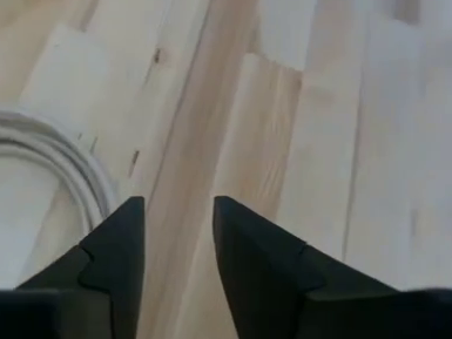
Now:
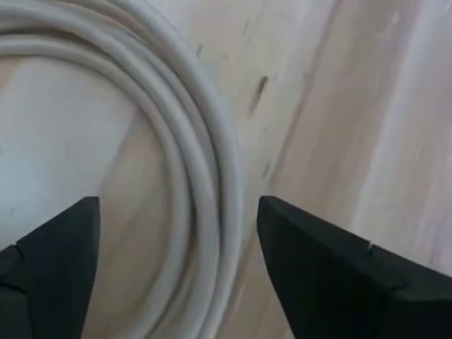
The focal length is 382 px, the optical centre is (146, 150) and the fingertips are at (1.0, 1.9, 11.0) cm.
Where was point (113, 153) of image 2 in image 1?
[46, 209]
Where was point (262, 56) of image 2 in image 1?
[134, 138]
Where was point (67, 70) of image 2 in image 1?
[16, 162]
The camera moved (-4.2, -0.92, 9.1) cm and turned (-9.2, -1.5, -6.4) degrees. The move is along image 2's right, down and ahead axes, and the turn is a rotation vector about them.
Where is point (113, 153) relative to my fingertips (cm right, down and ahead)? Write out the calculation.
Same point in image 1: (46, 209)
Lens distortion: small
Corrected for the turn = (46, 209) rotated by (9.2, 1.5, 6.4) degrees = (55, 136)
Parallax in x = 55 − 113 = -58 px
Pixels from centre = 55 − 146 = -91 px
Depth = (focal length × move right − pixels from centre × move ahead) ÷ parallax = (382 × (-4.2) − (-91) × 9.1) ÷ (-58) = (-1604.4 − (-828.1)) ÷ (-58) = -776.3 ÷ (-58) = 13.4 cm
Right of the camera = (x − centre x) × depth ÷ focal length = (113 − 146) × 13.4 ÷ 382 = -1.2 cm
Down from the camera = (y − centre y) × depth ÷ focal length = (153 − 150) × 13.4 ÷ 382 = 0.1 cm
Offset = (right, down, depth) − fingertips = (-1.2, 0.1, 13.4) − (1.0, 1.9, 11.0) = (-2.2, -1.8, 2.4) cm
Would closing now pinch that exact spot? no
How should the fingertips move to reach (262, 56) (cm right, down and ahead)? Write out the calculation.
Same point in image 1: (134, 138)
Lens distortion: small
Corrected for the turn = (134, 138) rotated by (9.2, 1.5, 6.4) degrees = (149, 75)
Parallax in x = 149 − 262 = -113 px
Pixels from centre = 149 − 146 = 3 px
Depth = (focal length × move right − pixels from centre × move ahead) ÷ parallax = (382 × (-4.2) − 3 × 9.1) ÷ (-113) = (-1604.4 − 27.3) ÷ (-113) = -1631.7 ÷ (-113) = 14.4 cm
Right of the camera = (x − centre x) × depth ÷ focal length = (262 − 146) × 14.4 ÷ 382 = 4.4 cm
Down from the camera = (y − centre y) × depth ÷ focal length = (56 − 150) × 14.4 ÷ 382 = -3.5 cm
Offset = (right, down, depth) − fingertips = (4.4, -3.5, 14.4) − (1.0, 1.9, 11.0) = (3.4, -5.4, 3.4) cm
Would closing now pinch that exact spot? no
